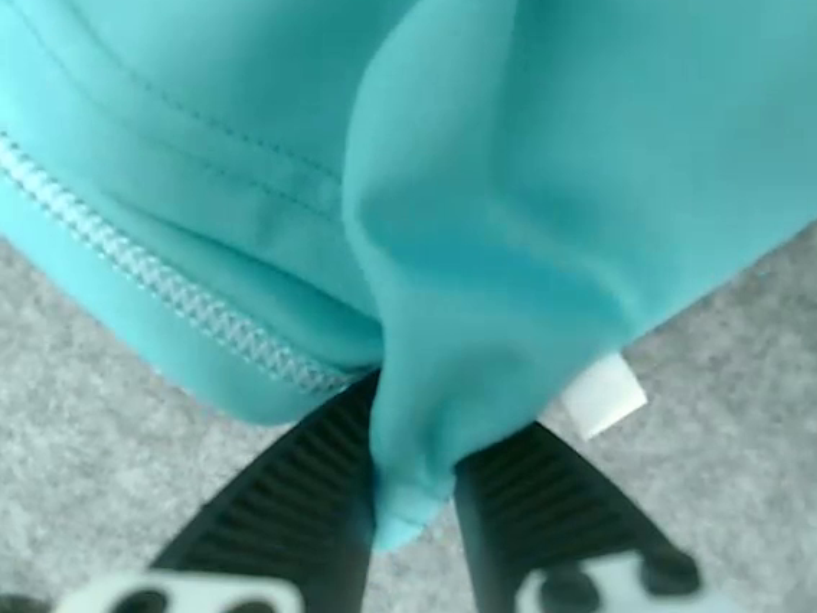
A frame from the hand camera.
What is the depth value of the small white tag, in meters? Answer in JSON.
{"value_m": 0.122}
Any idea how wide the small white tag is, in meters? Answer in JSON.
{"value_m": 0.015}
